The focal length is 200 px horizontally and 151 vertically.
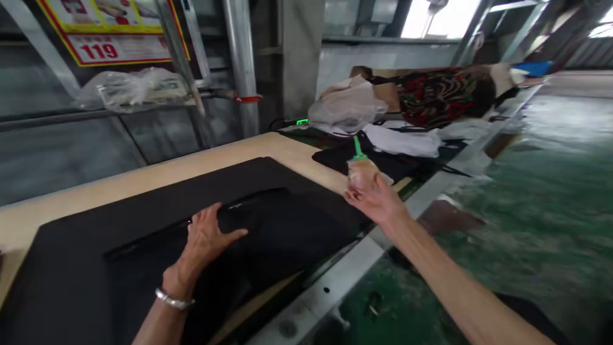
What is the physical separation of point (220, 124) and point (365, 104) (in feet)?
4.037

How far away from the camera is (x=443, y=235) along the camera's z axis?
1282 mm

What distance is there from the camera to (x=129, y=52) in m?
0.670

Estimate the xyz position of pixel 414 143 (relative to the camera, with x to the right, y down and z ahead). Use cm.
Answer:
(32.8, -12.7, 69.8)

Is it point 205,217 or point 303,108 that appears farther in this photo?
point 303,108

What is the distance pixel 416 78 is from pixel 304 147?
538mm

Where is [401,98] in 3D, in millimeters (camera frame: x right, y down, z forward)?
(365, -393, 837)

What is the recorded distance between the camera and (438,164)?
69.6 centimetres

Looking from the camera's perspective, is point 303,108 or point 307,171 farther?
point 303,108

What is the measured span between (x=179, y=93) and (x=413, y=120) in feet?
3.064

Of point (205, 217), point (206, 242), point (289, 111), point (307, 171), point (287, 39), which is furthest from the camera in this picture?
point (289, 111)

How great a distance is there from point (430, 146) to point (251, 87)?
33.34 inches

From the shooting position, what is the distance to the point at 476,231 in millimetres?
1320

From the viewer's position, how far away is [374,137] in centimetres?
78.2

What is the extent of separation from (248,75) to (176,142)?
103.5 centimetres

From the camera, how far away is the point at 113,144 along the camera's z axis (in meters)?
0.990

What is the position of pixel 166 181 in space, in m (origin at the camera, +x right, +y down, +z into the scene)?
(-0.412, 0.038, 0.512)

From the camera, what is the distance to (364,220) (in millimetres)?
464

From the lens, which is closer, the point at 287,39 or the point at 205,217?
the point at 205,217

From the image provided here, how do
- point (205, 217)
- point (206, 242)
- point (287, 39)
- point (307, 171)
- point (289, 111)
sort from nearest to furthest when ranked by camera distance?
1. point (206, 242)
2. point (205, 217)
3. point (307, 171)
4. point (287, 39)
5. point (289, 111)

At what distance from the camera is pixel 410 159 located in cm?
70.2

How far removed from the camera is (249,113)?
1046 millimetres

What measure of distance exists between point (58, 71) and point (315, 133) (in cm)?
117.1
